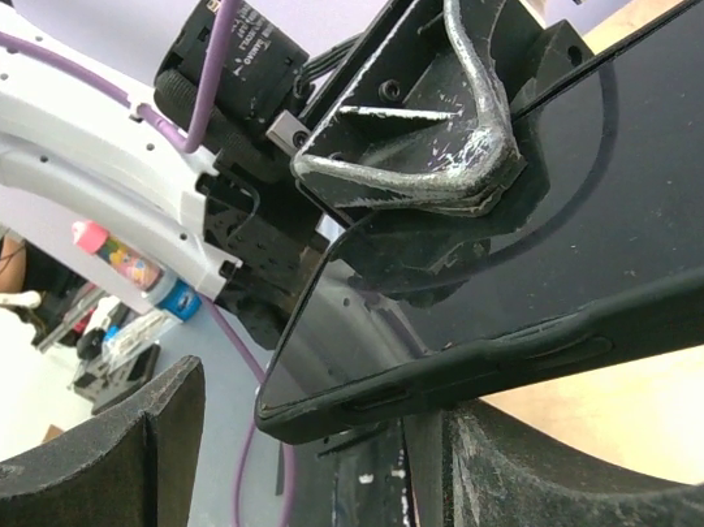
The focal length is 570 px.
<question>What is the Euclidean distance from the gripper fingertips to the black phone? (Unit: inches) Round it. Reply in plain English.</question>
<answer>It measures 4in.</answer>
